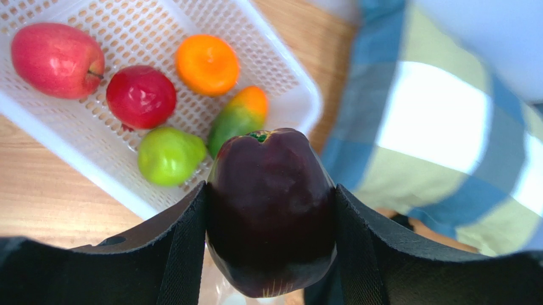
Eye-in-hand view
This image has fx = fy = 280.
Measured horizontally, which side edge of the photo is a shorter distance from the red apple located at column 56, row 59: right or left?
left
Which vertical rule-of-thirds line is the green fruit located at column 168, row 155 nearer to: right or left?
left
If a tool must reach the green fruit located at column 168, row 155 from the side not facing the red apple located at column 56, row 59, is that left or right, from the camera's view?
right
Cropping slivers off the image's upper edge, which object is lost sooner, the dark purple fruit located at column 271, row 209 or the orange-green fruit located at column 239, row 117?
the orange-green fruit
